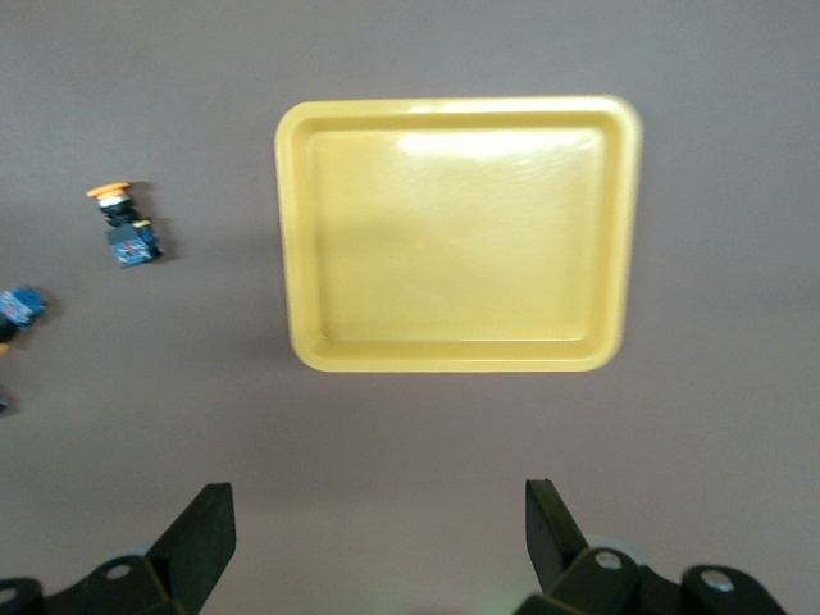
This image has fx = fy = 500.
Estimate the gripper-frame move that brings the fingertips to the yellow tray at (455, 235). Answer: Right by 5.7 cm, up by 9.5 cm, forward by 34.7 cm
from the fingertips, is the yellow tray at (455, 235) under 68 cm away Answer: Yes
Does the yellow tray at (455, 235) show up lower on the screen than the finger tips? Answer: No
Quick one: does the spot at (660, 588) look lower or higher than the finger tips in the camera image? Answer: Lower
